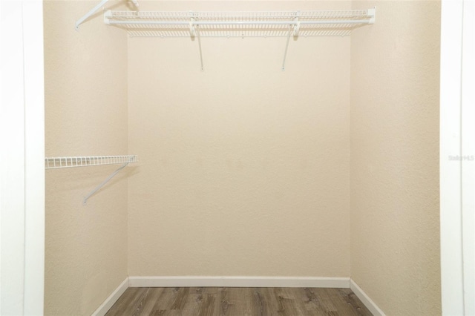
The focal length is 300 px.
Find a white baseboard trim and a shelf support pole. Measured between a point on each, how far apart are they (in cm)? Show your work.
White baseboard trim: pixel (238, 282), depth ≈ 200.2 cm
Shelf support pole: pixel (103, 183), depth ≈ 159.6 cm
Offset in the image plane ≈ 99.4 cm
Depth offset = 200.2 - 159.6 = 40.6 cm
Straight-line distance = √(offset in the image plane² + depth offset²) = √(99.4² + 40.6²) = 107.4 cm
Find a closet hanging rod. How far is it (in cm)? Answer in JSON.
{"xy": [237, 23], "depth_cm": 172.1}
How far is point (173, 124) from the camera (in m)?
2.01
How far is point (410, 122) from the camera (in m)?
1.42
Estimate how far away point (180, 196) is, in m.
2.02
